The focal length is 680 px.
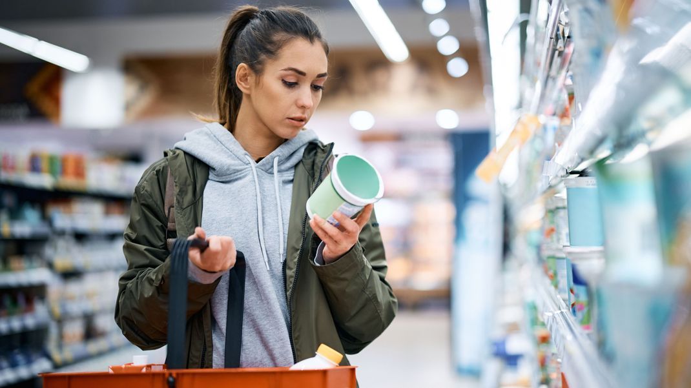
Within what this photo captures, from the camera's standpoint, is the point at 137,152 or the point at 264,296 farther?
the point at 137,152

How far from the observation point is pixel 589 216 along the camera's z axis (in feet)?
4.24

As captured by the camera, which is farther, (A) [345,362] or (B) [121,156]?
(B) [121,156]

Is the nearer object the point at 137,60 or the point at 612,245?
the point at 612,245

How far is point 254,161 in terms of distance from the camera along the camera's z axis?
5.30 feet

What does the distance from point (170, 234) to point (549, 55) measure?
1162 mm

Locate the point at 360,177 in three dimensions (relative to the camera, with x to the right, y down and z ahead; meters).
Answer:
(0.03, -0.03, 1.35)

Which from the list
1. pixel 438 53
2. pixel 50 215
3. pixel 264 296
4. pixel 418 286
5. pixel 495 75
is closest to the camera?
pixel 264 296

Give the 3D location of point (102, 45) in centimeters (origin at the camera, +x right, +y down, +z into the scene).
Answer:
(-330, -202, 930)

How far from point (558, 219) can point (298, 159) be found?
2.31 ft

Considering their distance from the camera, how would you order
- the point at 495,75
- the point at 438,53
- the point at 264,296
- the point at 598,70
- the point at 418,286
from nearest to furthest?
the point at 598,70 < the point at 264,296 < the point at 495,75 < the point at 438,53 < the point at 418,286

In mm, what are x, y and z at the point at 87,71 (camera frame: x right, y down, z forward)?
(-3475, -1653, 9219)

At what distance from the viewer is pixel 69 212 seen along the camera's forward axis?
6211 millimetres

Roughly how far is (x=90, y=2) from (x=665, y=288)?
844cm

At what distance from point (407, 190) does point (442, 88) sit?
438 centimetres

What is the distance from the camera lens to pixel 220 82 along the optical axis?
1741 millimetres

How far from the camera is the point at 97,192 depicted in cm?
697

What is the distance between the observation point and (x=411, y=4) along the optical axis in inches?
324

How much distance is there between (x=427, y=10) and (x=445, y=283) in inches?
287

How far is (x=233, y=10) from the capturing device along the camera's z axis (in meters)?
1.77

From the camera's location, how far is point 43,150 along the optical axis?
237 inches

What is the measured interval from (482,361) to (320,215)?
5.18 metres

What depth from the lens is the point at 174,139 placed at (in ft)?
36.5
